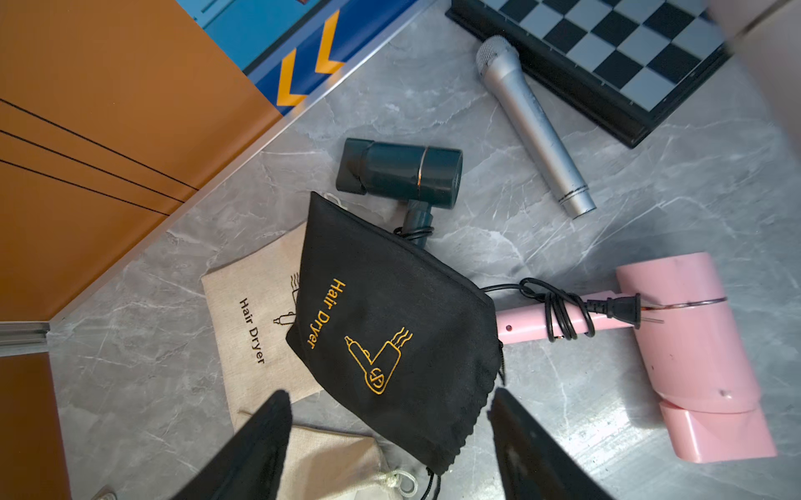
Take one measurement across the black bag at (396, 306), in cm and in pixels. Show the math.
Actual size ≈ 19.2 cm
Opposite edges: (334, 399), (431, 255)
Size in the image = sqrt((431 - 334)^2 + (399 - 255)^2) = 174 px
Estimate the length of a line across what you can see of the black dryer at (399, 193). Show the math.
Actual size ≈ 15.9 cm
Opposite edges: (335, 186), (456, 200)
Size in the image = sqrt((456 - 335)^2 + (200 - 186)^2) = 122 px
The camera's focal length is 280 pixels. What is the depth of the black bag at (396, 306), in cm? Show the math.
Depth = focal length * actual size / size in the image = 280 * 19.2 / 174 = 30.9 cm
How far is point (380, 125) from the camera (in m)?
0.417
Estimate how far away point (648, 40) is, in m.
0.307
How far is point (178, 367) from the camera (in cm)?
42.4
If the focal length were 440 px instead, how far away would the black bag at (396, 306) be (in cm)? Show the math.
Depth = focal length * actual size / size in the image = 440 * 19.2 / 174 = 48.6 cm
